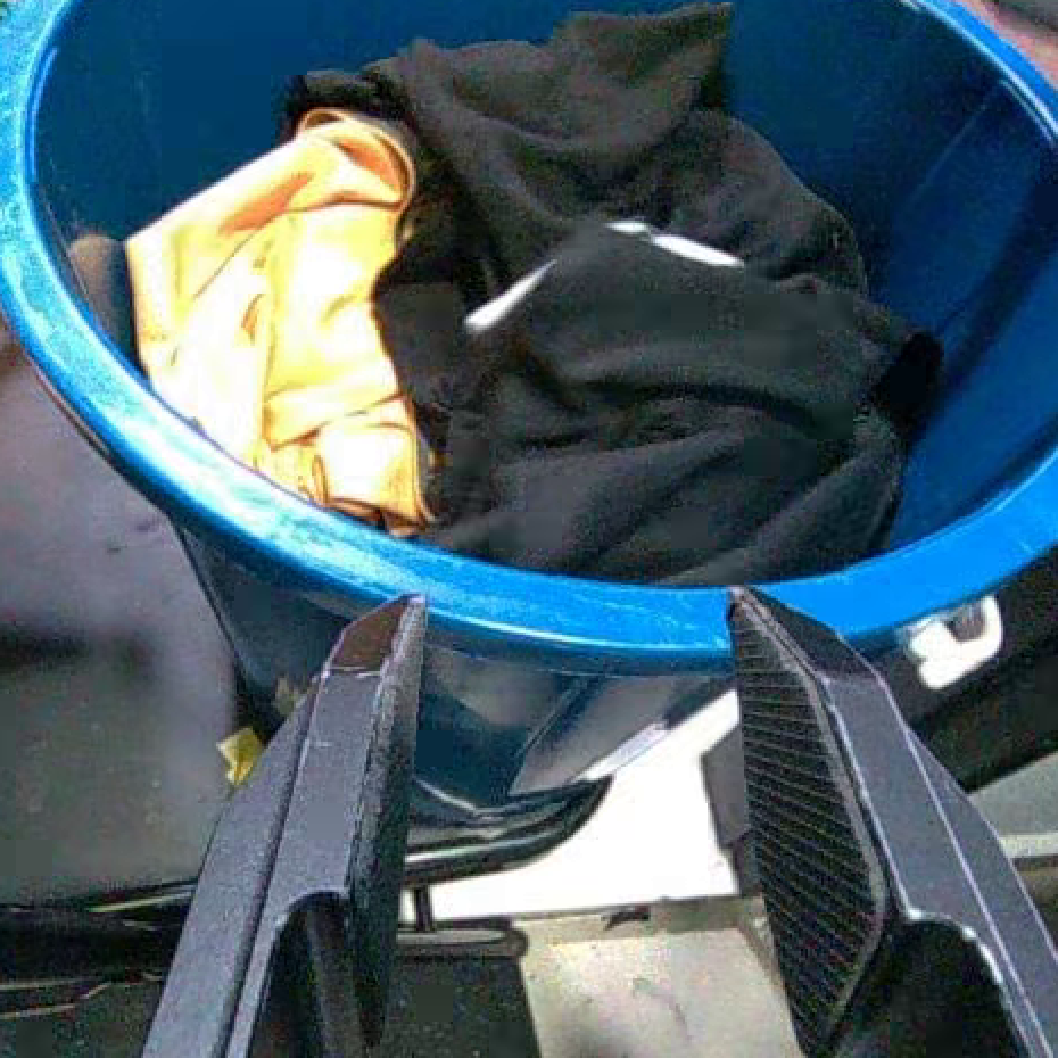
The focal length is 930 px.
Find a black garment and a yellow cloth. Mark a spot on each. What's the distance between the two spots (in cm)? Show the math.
Black garment: pixel (663, 419), depth ≈ 26.1 cm
Yellow cloth: pixel (258, 335), depth ≈ 29.0 cm
Offset in the image plane ≈ 12.4 cm
Depth offset = 29.0 - 26.1 = 2.9 cm
Distance = sqrt(offset in the image plane^2 + depth offset^2) = sqrt(12.4^2 + 2.9^2) = 12.7 cm
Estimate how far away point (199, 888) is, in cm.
7.1
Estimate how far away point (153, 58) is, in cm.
28.2
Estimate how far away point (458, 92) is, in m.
0.293
